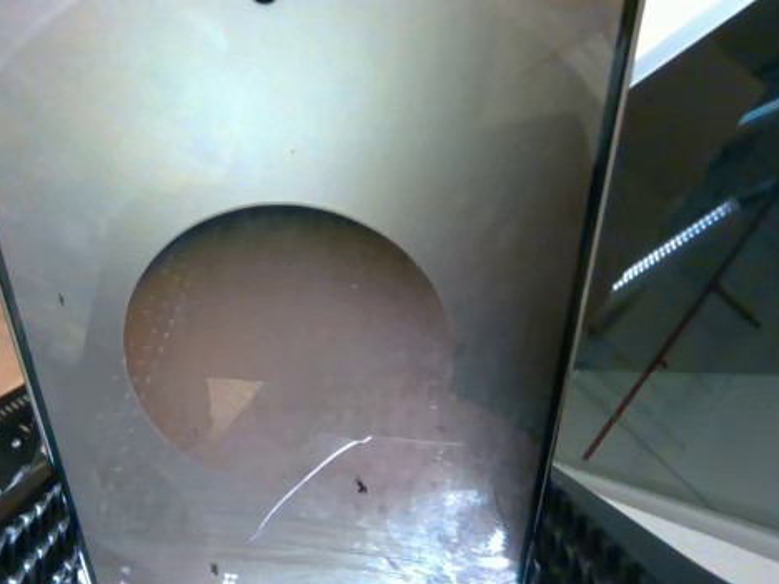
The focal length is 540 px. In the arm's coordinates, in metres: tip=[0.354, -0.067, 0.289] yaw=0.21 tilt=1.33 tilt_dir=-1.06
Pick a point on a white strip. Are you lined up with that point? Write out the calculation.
White strip: pixel (367, 440)
Going straight down, the gripper lands at: (308, 491)
Offset right in the picture ≈ 0.014 m
Offset up in the picture ≈ 0.004 m
Picture right, in the arm's axes = (cos(yaw), sin(yaw)) = (cos(0.21), sin(0.21)) = (0.978, 0.208)
Picture up, in the arm's axes = (-sin(yaw), cos(yaw)) = (-0.208, 0.978)
Move = offset right · picture right + offset up · picture up = 0.014 · (0.978, 0.208) + 0.004 · (-0.208, 0.978) = (0.013, 0.007) m
Target = tip + move = (0.354, -0.067) + (0.013, 0.007) = (0.367, -0.060) m
Distance to move = √(0.013² + 0.007²) = 0.015 m
Lined up (within 0.02 m)? 0.015 < 0.02, so yes
